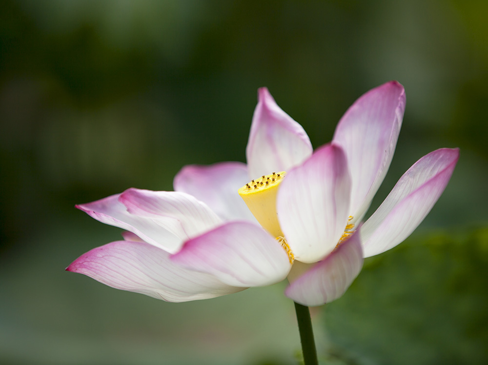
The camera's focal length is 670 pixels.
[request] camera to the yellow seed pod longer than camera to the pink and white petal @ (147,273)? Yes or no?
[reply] Yes.
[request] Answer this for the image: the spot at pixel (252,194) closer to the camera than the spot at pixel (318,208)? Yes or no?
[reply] No.
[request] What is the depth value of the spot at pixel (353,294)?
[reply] 451 millimetres.
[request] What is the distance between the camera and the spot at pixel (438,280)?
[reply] 429 millimetres.
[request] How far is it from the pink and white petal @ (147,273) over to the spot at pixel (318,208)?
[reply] 85 millimetres.
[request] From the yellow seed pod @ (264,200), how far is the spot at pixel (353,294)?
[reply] 122 millimetres.
